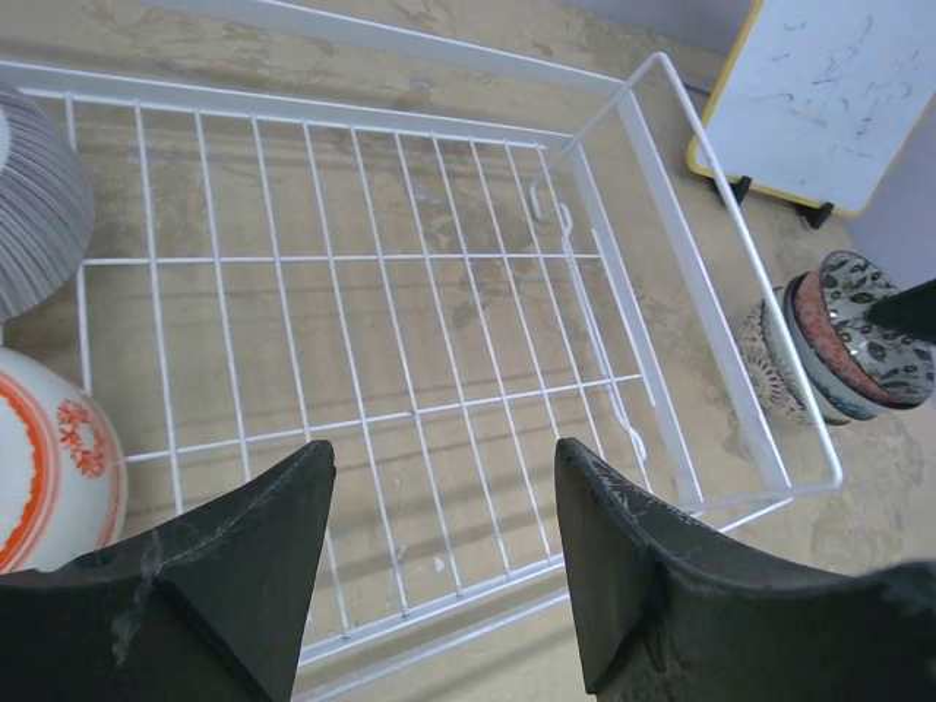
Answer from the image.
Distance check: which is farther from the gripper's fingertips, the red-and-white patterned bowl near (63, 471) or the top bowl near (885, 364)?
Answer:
top bowl
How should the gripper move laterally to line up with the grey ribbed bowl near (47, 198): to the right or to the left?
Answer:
left
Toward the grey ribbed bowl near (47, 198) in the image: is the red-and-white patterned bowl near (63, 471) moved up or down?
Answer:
up
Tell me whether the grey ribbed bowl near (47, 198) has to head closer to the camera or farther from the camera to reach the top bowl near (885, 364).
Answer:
farther
